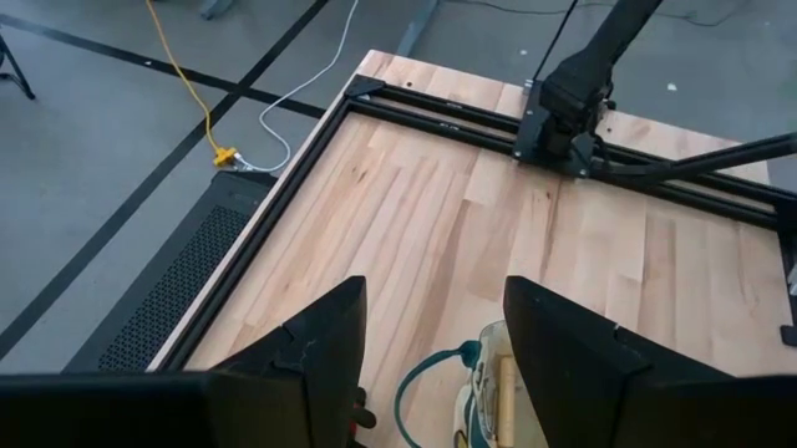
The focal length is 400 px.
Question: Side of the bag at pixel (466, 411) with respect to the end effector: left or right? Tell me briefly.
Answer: From what I can see, right.

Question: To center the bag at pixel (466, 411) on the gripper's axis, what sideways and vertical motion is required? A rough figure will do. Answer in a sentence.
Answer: You'd move 49 mm to the right and 230 mm down.

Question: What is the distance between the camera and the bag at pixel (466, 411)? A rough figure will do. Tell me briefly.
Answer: Estimated at 370 mm.

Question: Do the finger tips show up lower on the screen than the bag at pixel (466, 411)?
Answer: No.

